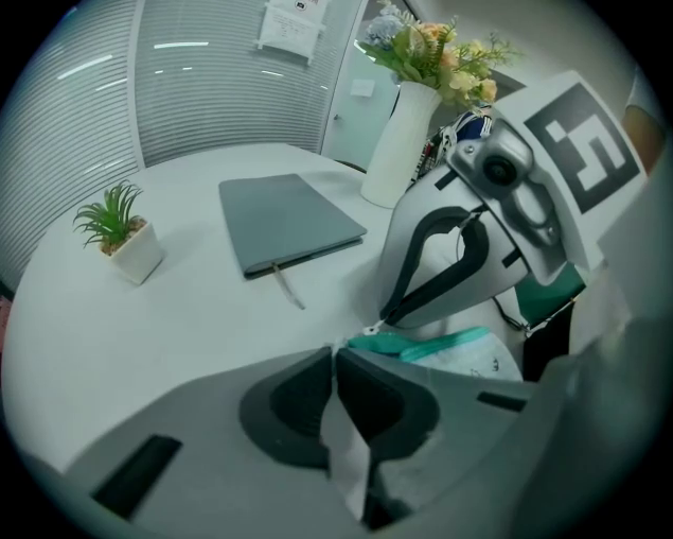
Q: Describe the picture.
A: A fisheye view shows two grippers with black fingers at a white table holding a potted plant, a grey notebook, a vase of flowers and a teal and white item.
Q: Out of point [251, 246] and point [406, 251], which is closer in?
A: point [406, 251]
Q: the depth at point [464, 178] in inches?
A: 3 in
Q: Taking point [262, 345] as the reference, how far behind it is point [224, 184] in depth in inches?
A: 5 in
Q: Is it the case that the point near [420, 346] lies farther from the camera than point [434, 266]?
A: no
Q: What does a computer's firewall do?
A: Filters network traffic
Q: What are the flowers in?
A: The flowers are in a tall white vase.
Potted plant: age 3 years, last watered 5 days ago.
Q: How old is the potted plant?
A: The potted plant is 3 years old.
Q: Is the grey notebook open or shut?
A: Shut
